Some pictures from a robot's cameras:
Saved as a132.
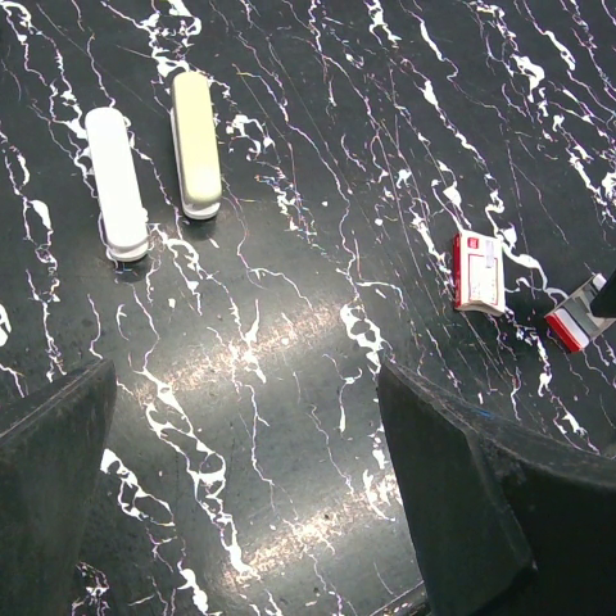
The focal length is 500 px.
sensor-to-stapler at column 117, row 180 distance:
35.2 cm
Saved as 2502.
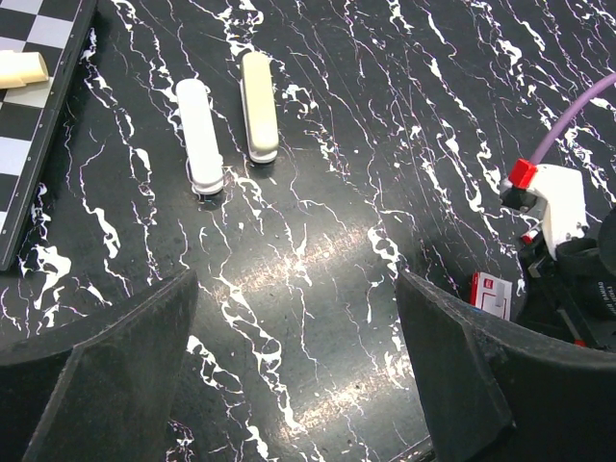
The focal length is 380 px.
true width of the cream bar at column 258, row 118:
3.2 cm
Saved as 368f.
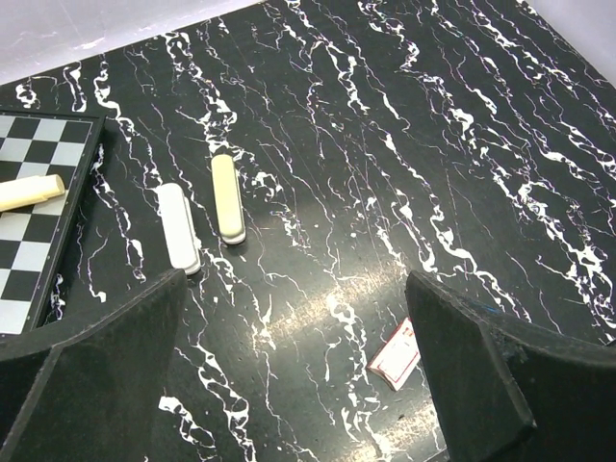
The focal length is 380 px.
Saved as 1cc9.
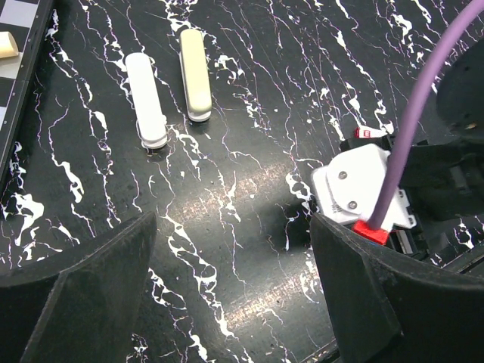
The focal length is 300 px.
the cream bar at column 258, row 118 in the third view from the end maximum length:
11.3 cm
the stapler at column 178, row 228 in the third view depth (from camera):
43.5 cm
